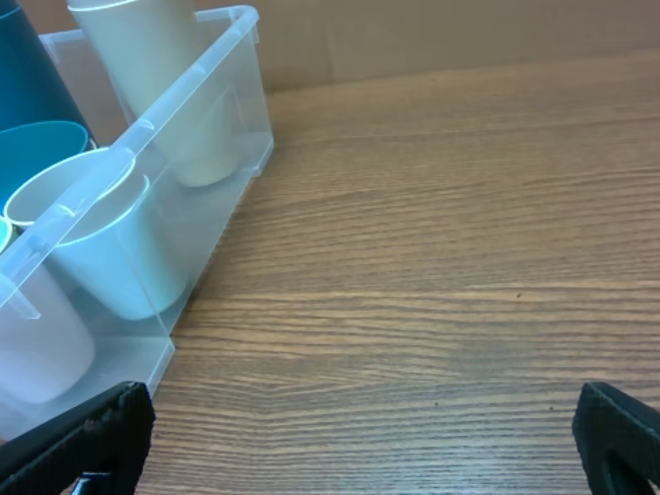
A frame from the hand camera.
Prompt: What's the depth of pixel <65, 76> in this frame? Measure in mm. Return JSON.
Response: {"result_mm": 498}

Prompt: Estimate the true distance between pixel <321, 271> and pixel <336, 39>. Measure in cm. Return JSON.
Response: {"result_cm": 35.7}

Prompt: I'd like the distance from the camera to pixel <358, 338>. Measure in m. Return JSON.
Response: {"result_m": 0.286}

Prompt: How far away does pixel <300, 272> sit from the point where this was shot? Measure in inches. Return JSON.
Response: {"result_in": 13.4}

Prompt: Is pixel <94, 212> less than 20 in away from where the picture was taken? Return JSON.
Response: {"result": true}

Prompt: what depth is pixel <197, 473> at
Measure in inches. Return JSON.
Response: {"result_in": 9.6}

